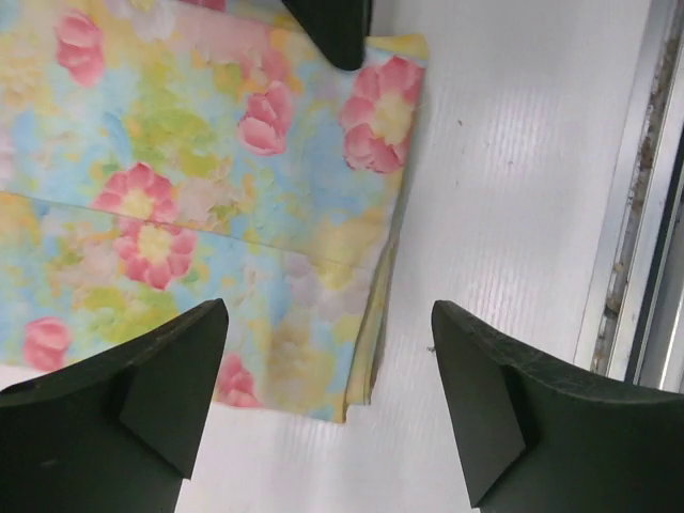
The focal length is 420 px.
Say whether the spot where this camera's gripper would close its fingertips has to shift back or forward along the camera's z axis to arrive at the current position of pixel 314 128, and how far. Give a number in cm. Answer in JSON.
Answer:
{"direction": "forward", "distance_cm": 3.8}

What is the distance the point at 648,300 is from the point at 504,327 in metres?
0.073

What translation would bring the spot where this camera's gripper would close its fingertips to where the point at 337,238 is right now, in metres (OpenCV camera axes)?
(0.002, -0.027, 0.046)

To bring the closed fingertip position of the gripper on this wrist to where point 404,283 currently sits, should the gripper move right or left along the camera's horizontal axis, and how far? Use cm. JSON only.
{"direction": "right", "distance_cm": 3.8}

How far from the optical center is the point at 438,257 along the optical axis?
0.221 metres

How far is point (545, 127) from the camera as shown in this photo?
8.16 inches

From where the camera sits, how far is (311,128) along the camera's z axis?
0.188 m

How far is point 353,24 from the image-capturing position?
0.155 meters

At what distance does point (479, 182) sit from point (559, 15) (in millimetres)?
87

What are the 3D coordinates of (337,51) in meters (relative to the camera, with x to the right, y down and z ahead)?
(-0.003, -0.084, 0.166)

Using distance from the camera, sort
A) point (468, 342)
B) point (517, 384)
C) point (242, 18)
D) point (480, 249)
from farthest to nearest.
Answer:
1. point (480, 249)
2. point (242, 18)
3. point (468, 342)
4. point (517, 384)

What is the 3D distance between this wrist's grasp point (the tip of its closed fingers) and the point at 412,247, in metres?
0.087

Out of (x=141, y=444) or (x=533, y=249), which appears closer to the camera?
(x=141, y=444)

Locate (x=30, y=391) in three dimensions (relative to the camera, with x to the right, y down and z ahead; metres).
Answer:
(-0.055, 0.023, 0.072)

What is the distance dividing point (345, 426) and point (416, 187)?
0.456ft

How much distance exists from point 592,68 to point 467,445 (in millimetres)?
192

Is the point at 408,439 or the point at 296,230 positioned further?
the point at 408,439

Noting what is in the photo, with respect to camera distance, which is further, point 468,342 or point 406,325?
point 406,325

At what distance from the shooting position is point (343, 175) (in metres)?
0.190

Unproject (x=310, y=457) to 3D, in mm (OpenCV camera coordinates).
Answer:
(-20, 114, 242)

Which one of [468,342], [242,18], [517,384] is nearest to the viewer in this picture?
[517,384]

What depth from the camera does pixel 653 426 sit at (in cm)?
4.6

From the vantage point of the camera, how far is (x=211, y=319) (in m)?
0.134

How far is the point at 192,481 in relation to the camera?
0.253m

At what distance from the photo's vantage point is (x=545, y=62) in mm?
204

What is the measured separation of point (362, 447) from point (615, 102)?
0.224 m

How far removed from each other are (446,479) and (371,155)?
183 mm
